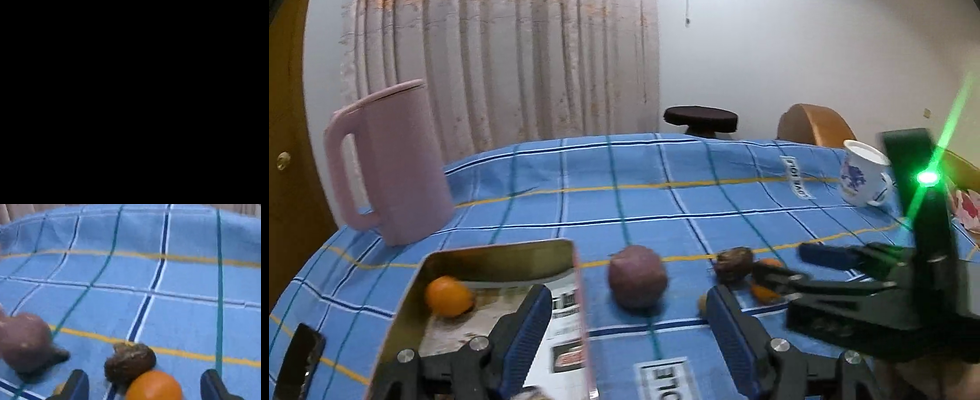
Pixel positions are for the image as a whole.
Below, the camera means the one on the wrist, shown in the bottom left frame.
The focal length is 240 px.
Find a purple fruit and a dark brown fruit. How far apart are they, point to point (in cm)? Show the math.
Purple fruit: at (25, 338), depth ~ 16.9 cm
Dark brown fruit: at (129, 357), depth ~ 16.4 cm
Difference across the image ~ 8.3 cm
Depth difference = 16.9 - 16.4 = 0.5 cm
Distance = sqrt(difference across the image**2 + depth difference**2) = sqrt(8.3**2 + 0.5**2) = 8.3 cm
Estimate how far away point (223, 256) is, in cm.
30.3
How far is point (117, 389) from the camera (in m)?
0.17
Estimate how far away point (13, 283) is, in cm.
32.1
